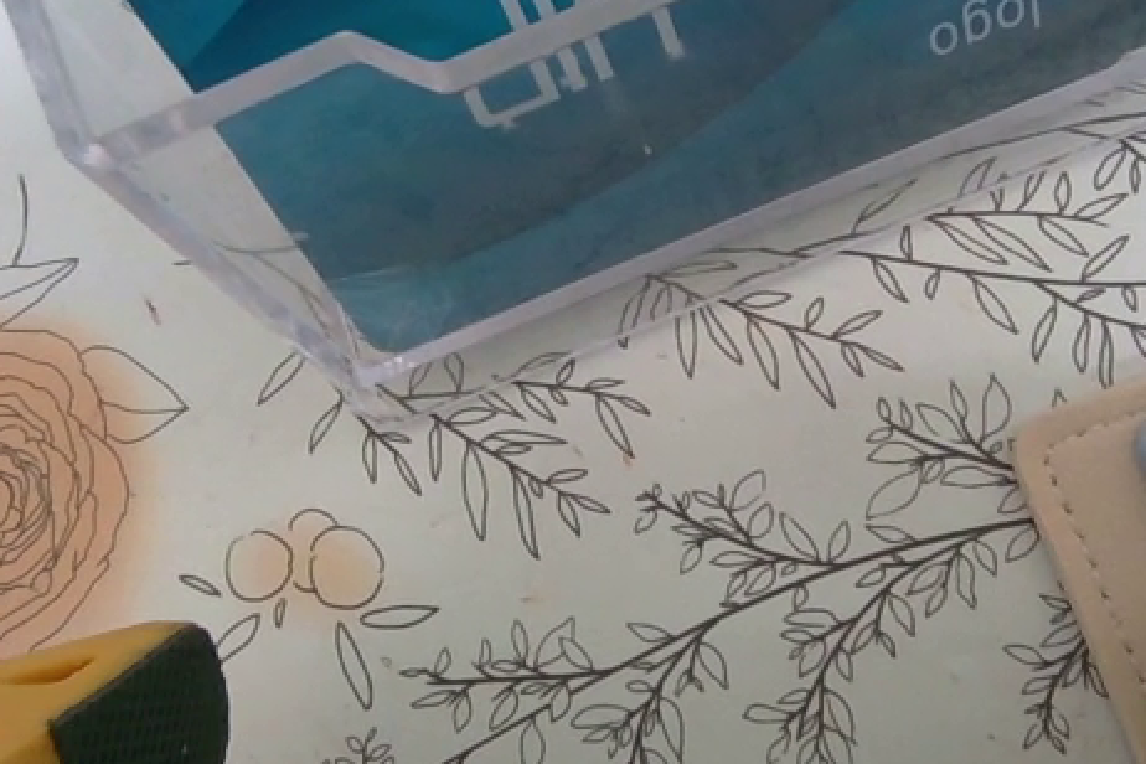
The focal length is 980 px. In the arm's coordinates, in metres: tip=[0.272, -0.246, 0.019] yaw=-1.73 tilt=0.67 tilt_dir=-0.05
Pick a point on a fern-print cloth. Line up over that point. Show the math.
Fern-print cloth: pixel (755, 643)
Going straight down, the gripper lands at: (699, 651)
Error right in the picture ≈ 0.006 m
Error up in the picture ≈ 0.001 m
Picture right, in the arm's axes = (cos(yaw), sin(yaw)) = (cos(-1.73), sin(-1.73)) = (-0.159, -0.987)
Picture up, in the arm's axes = (-sin(yaw), cos(yaw)) = (0.987, -0.159)
Move = error right · picture right + error up · picture up = 0.006 · (-0.159, -0.987) + 0.001 · (0.987, -0.159) = (0.000, -0.006) m
New position = tip + move = (0.272, -0.246) + (0.000, -0.006) = (0.272, -0.252) m
Length of the move = √(0.000² + (-0.006)²) = 0.006 m
Lined up before the move (within 0.02 m)? 0.006 < 0.02, so yes
